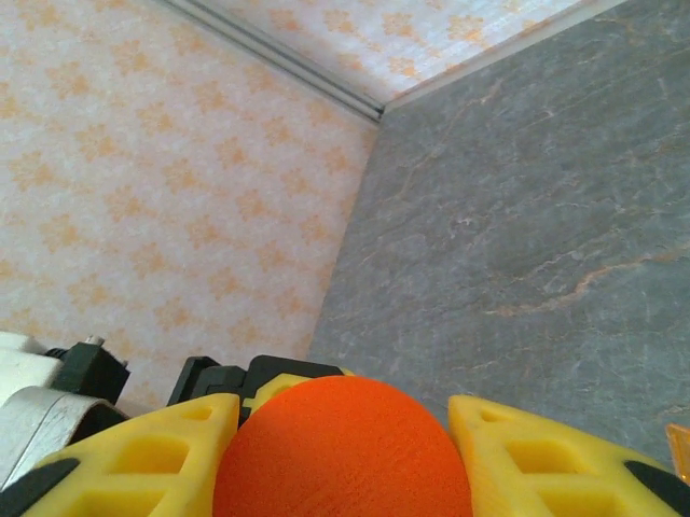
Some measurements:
How far does the point at (354, 472) lie from the point of view of this shot, in cm? No need to be exact. Answer: 7 centimeters
How far does the point at (246, 395) lie from the point of view of this shot, in cm? No need to be exact. Answer: 17 centimeters
How far does the point at (203, 403) lie from the point of view of this shot, in cm? No need to be exact. Answer: 8 centimeters
How far does the point at (290, 444) lie from the point of view of this shot, in cm? No need to be exact. Answer: 7 centimeters
